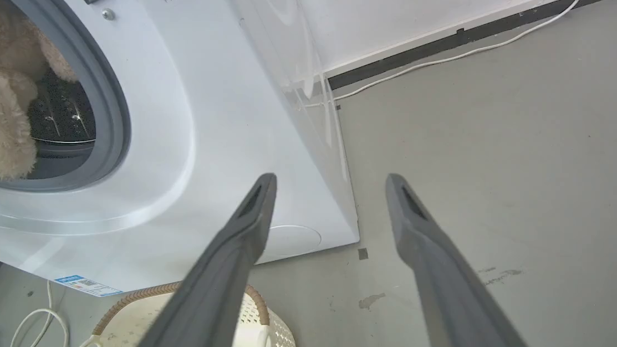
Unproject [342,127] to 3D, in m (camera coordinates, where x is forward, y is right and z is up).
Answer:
(0.747, 0.093, 0.129)

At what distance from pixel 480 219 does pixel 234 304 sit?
0.50 m

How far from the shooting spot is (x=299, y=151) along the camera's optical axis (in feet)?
1.00

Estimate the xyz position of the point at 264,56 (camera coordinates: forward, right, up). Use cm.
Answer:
(22.7, -3.7, 9.9)

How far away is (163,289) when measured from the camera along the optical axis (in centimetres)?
41.2

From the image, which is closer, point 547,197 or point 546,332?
point 546,332

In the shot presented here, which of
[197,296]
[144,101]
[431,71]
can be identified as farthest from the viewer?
[431,71]

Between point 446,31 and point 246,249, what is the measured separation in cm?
85.3

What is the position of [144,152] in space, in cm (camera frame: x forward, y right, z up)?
(32.4, -19.2, 2.5)

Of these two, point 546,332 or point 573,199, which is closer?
point 546,332

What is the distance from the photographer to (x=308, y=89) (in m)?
0.39

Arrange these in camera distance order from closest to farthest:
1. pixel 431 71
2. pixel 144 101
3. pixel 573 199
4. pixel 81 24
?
pixel 81 24
pixel 144 101
pixel 573 199
pixel 431 71

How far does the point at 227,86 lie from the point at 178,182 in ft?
0.55

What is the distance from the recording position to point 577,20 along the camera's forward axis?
2.103 feet

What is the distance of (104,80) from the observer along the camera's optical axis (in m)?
0.25

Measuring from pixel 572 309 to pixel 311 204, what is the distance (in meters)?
0.38

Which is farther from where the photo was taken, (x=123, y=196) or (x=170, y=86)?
(x=123, y=196)

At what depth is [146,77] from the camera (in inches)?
9.99

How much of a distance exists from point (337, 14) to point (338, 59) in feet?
0.42

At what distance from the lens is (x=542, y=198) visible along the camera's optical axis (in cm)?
43.3

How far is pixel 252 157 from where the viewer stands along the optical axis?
307mm

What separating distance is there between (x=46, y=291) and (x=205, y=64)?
95.1 cm

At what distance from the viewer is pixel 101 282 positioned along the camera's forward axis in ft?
1.85
